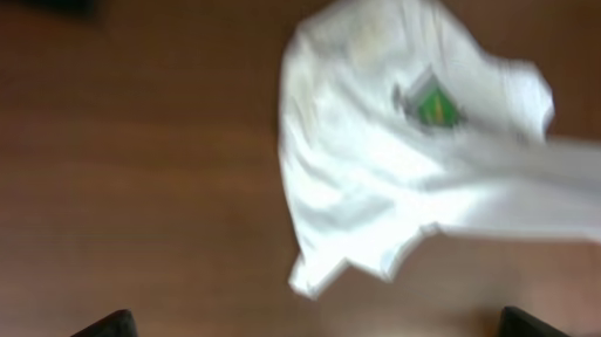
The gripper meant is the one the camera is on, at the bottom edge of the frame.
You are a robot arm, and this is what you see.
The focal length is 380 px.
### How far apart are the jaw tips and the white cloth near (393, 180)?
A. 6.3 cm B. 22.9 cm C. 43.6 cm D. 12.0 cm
C

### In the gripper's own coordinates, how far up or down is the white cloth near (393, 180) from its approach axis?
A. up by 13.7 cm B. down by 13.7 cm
B

